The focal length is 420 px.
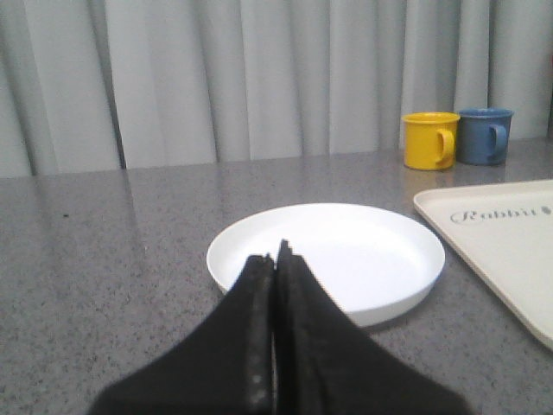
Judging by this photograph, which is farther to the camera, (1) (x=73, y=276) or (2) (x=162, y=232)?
(2) (x=162, y=232)

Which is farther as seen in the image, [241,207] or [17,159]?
[17,159]

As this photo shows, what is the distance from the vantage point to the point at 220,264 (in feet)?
1.12

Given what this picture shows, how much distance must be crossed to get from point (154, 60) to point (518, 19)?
0.57 metres

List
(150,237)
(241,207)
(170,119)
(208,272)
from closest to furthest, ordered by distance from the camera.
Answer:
(208,272) < (150,237) < (241,207) < (170,119)

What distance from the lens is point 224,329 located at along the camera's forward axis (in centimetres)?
7.9

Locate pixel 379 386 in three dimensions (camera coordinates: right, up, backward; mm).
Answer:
(15, -28, -61)

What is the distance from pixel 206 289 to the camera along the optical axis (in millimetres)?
329

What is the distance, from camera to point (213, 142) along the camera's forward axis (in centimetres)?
70.7

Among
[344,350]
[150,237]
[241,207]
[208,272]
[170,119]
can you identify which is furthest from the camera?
[170,119]

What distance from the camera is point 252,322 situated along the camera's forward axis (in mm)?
82

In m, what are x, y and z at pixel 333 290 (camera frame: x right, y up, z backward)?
(0.042, -0.075, -0.314)

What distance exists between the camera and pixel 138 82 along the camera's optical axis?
0.66 meters

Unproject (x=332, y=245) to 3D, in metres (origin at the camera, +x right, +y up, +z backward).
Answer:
(0.050, -0.052, -0.385)

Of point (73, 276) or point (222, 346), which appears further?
point (73, 276)

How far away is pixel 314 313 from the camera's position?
8.6 centimetres

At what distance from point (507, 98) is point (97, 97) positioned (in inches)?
26.28

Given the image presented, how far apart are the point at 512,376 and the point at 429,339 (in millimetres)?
46

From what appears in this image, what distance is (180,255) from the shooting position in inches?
15.33

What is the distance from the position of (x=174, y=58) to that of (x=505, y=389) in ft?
1.96

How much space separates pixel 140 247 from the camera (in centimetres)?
41.1

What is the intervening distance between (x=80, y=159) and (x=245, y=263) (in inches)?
25.92

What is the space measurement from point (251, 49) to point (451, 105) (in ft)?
1.16
